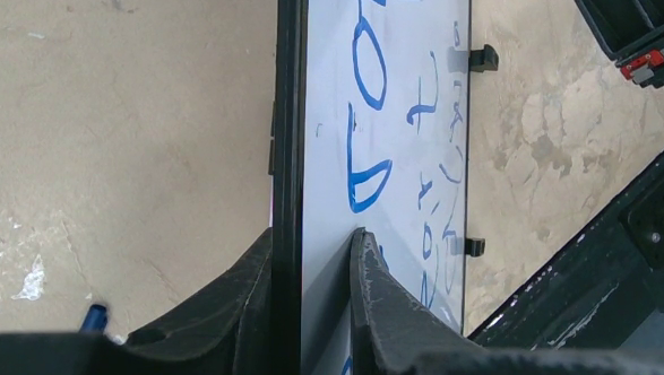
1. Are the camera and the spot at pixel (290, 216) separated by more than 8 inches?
no
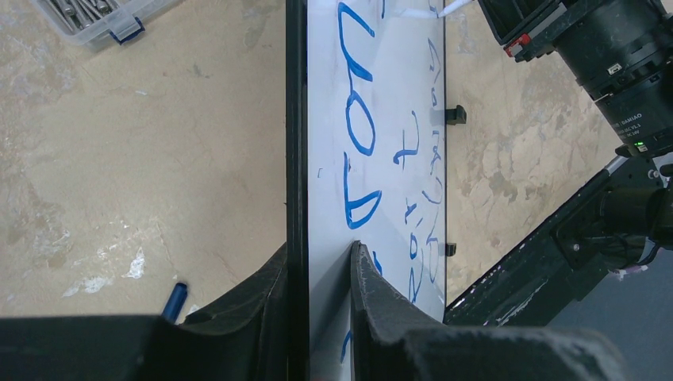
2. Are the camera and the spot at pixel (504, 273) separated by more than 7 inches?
yes
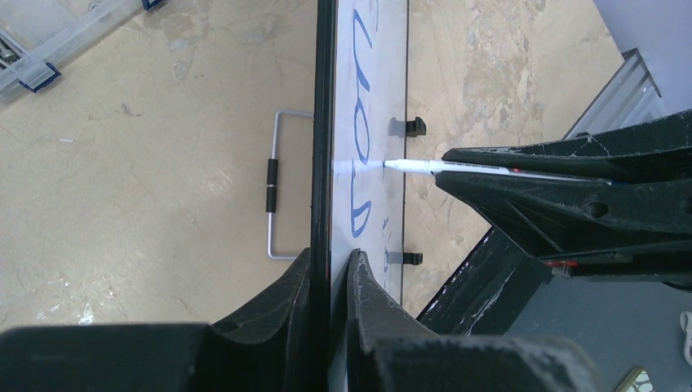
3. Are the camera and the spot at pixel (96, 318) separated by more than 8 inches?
yes
